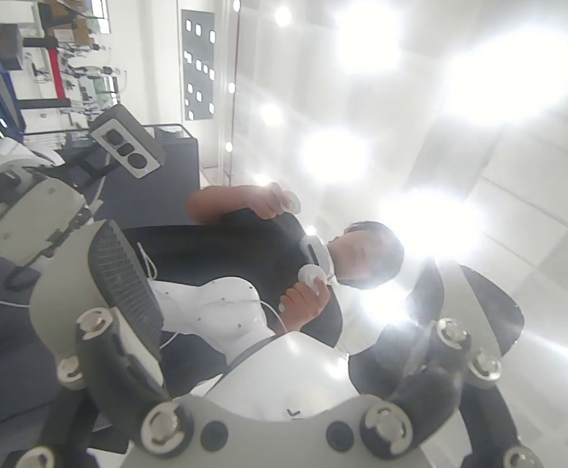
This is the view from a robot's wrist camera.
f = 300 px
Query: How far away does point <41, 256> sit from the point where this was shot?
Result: Approximately 19.6 cm.
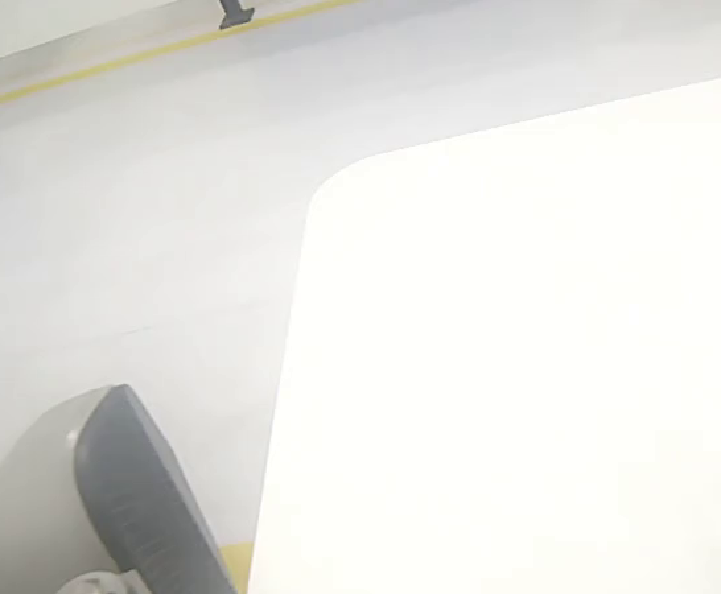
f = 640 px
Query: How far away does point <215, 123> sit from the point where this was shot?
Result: Approximately 243.1 cm.
